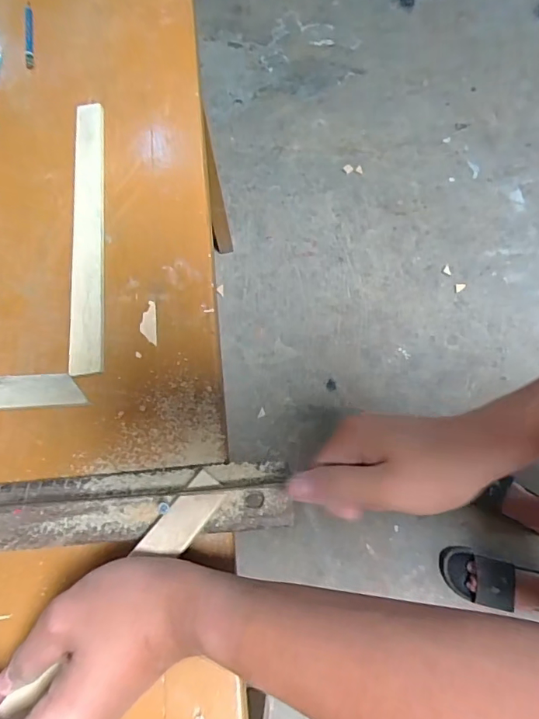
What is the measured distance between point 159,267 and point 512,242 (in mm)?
1221

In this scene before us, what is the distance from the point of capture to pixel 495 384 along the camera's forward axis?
3.884ft

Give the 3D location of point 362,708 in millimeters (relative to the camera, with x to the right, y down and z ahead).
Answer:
(39, 148, 197)

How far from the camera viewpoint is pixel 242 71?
5.046 ft

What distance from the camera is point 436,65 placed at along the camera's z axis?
154.8 cm

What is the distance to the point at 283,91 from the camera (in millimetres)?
1517

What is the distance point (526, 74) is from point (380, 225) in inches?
29.42

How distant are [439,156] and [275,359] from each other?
0.821 metres

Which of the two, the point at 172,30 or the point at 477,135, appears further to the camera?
the point at 477,135

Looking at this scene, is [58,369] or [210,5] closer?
[58,369]

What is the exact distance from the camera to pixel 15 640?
32.4cm

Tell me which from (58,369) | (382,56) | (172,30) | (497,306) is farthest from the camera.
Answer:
(382,56)

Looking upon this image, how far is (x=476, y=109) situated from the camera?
1469 millimetres

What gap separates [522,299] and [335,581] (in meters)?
0.878

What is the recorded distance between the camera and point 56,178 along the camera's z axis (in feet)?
1.494

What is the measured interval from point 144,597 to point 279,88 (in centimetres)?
161.4

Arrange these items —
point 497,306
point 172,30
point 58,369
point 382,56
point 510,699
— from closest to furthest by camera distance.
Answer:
point 510,699 → point 58,369 → point 172,30 → point 497,306 → point 382,56

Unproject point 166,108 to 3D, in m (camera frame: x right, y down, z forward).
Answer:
(-0.108, -0.264, 0.488)

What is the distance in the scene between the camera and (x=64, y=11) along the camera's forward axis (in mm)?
535

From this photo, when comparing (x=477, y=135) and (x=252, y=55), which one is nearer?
(x=477, y=135)

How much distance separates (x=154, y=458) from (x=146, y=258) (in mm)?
182

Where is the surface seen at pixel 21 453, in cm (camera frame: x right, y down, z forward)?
(-19.8, 7.5, 37.0)

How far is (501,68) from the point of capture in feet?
4.981
